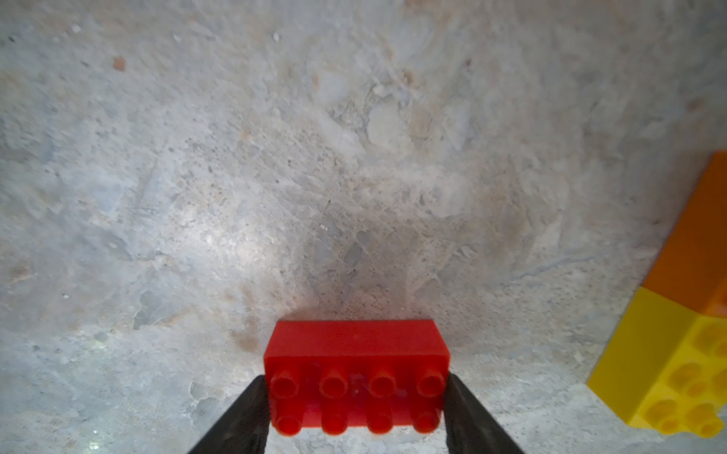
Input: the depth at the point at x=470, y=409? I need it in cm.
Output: Close to 7.3 centimeters.
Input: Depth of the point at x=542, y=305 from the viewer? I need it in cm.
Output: 10.3 centimeters, roughly.
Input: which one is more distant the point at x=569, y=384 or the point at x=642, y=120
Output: The point at x=569, y=384 is more distant.
